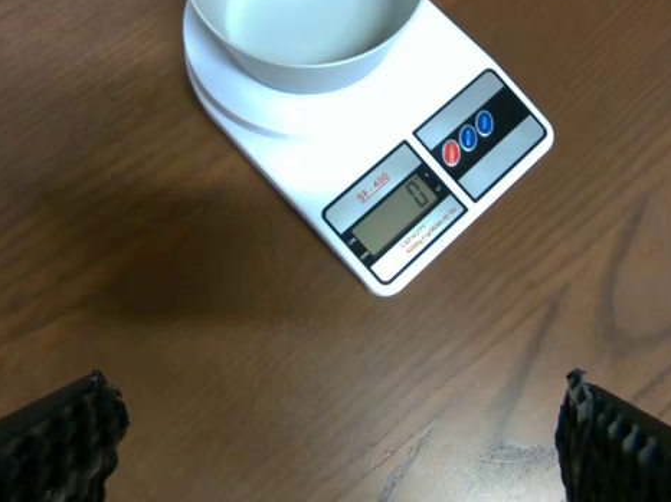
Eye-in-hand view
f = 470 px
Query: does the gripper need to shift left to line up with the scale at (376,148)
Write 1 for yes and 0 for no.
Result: 0
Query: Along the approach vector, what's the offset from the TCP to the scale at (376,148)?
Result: Approx. 19.4 centimetres.
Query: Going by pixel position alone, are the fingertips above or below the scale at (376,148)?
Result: Below.
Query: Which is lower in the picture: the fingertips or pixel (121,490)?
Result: Pixel (121,490).
